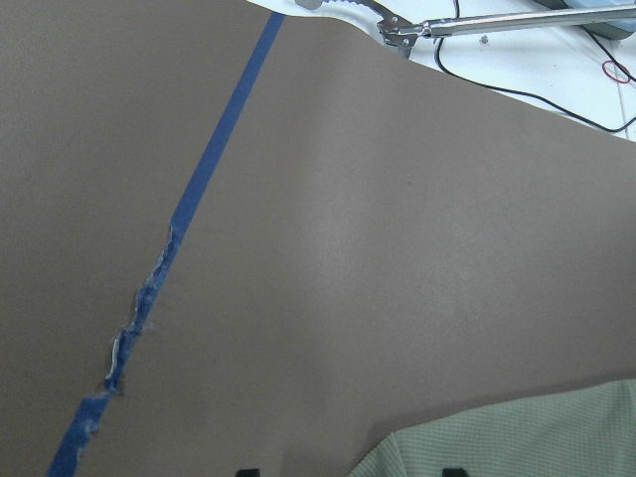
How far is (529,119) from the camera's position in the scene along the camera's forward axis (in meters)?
0.353

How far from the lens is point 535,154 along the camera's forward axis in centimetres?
33.6

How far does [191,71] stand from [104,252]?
0.451 ft

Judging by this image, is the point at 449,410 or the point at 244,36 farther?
the point at 244,36

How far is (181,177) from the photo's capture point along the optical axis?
25.8 centimetres

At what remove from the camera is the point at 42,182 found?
0.778 ft

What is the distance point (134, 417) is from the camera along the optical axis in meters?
0.195

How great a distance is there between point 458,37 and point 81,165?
0.484m

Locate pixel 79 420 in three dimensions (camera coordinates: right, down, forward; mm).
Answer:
(-98, 74, 190)

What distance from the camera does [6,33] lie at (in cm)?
27.8

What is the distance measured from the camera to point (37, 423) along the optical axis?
18.6cm

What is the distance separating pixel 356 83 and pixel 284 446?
0.241 m

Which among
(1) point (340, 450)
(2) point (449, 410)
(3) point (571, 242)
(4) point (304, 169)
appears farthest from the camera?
(3) point (571, 242)

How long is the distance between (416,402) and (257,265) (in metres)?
0.105

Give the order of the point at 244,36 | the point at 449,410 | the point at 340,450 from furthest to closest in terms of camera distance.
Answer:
the point at 244,36, the point at 449,410, the point at 340,450

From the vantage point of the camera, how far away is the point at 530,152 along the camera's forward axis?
33.5 cm

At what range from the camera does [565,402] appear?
24.4cm

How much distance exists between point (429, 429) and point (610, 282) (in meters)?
0.164

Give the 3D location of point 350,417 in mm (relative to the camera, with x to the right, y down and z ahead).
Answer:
(15, 83, 216)

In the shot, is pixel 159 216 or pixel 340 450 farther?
pixel 159 216

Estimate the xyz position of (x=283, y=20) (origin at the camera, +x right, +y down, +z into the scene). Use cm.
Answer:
(-2.6, -16.4, 34.2)

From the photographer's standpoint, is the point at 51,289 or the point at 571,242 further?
the point at 571,242

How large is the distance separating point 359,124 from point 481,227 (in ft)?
0.340
